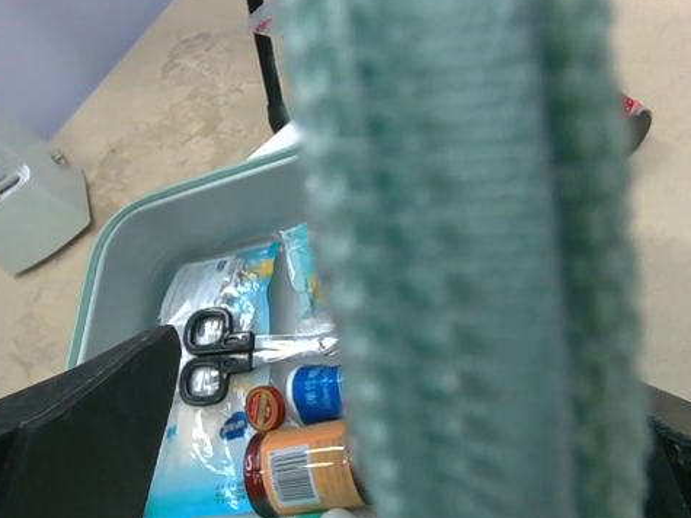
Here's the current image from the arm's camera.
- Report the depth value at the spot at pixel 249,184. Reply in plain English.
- From the lens, the spot at pixel 249,184 is about 363 mm away.
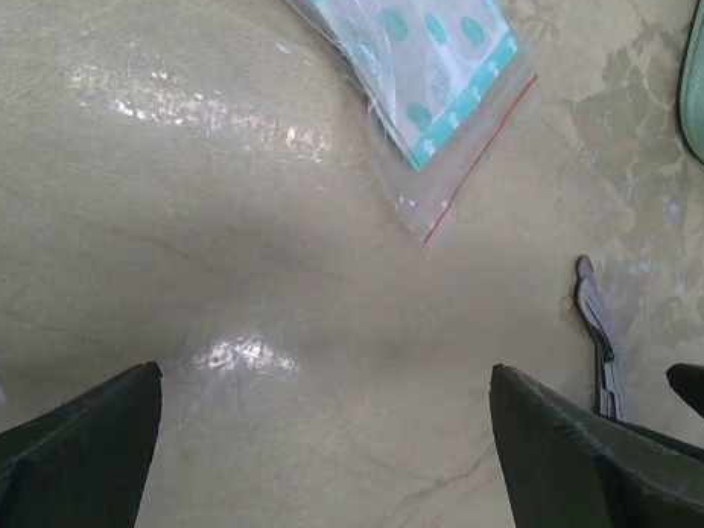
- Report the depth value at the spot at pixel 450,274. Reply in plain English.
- From the lens, the spot at pixel 450,274 is about 227 mm away.
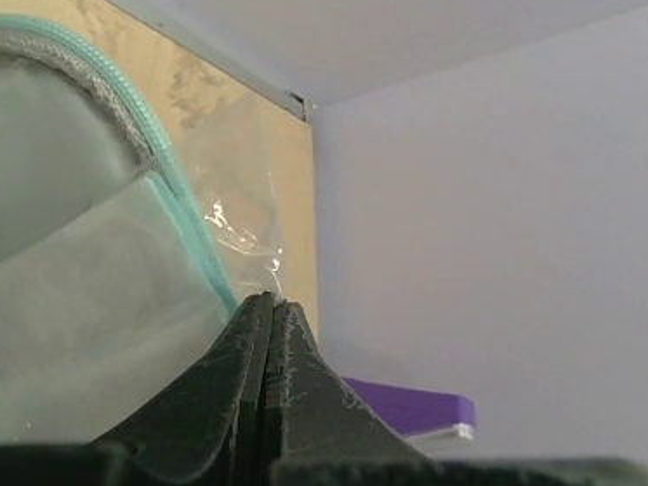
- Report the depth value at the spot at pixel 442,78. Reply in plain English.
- From the lens, the spot at pixel 442,78 is about 805 mm away.
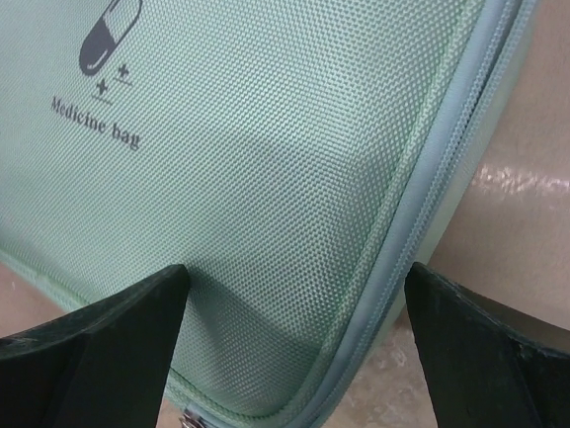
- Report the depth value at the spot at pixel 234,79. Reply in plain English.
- From the lens, the spot at pixel 234,79 is about 135 mm away.
